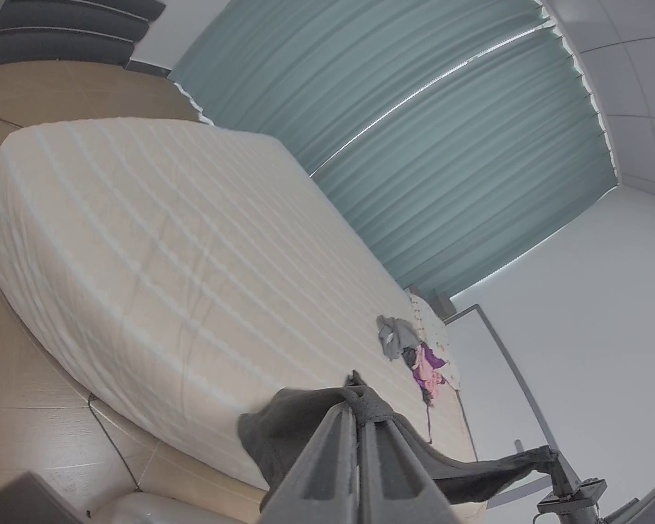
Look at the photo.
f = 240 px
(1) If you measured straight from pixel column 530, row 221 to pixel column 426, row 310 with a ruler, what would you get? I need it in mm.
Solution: Approx. 1333 mm
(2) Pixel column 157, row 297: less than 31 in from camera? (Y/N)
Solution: Y
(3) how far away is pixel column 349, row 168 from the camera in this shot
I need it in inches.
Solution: Approx. 71.1 in
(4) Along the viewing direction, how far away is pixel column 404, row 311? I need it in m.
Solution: Approx. 1.448 m
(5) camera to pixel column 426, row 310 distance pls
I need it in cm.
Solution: Approx. 162.2 cm
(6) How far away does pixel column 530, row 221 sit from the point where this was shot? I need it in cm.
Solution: Approx. 166.8 cm
